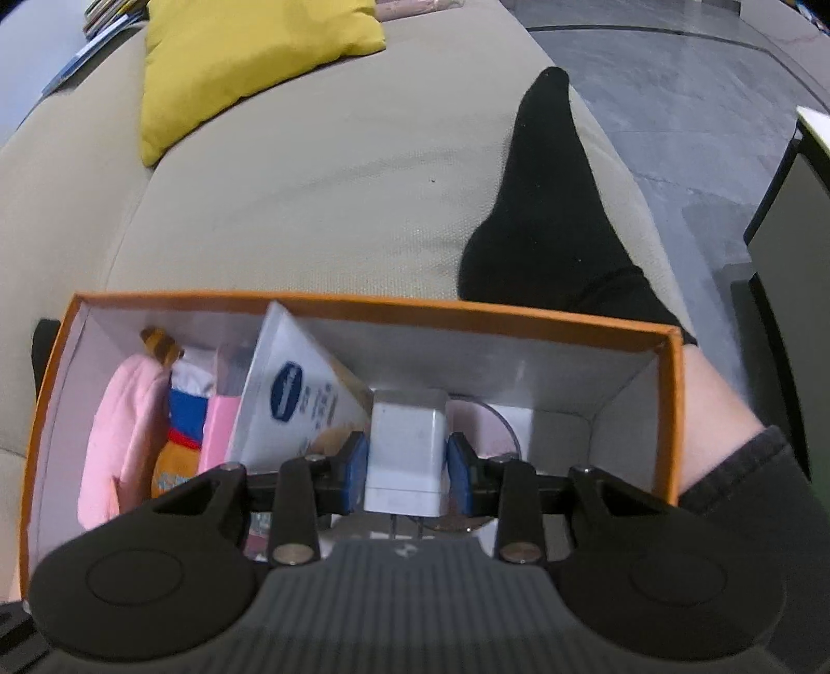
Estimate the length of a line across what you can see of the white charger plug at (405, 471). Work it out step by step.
Physical span ≈ 4.5 cm
Edge pixels: (404, 515), (407, 390)
Span in pixels = √((407 - 404)² + (515 - 390)²) = 125 px
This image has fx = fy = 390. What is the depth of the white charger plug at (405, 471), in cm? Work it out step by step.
Distance = focal length × physical span / span in pixels = 390 × 4.5 / 125 = 14.0 cm
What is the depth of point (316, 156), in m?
0.320
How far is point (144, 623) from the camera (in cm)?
3.3
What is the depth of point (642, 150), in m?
0.711
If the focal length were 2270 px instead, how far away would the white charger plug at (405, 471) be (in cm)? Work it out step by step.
Distance = focal length × physical span / span in pixels = 2270 × 4.5 / 125 = 81.7 cm
